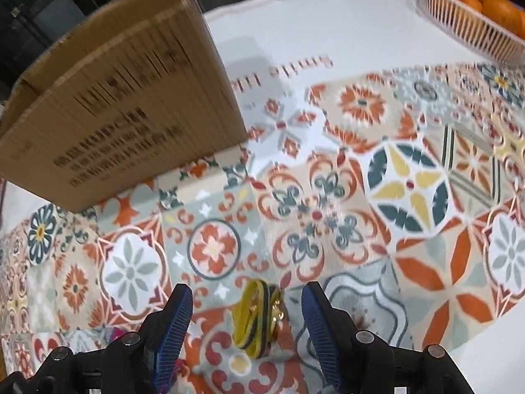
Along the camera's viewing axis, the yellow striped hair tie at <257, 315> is 16.9 centimeters out.
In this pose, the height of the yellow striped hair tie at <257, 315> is 2.8 centimeters.
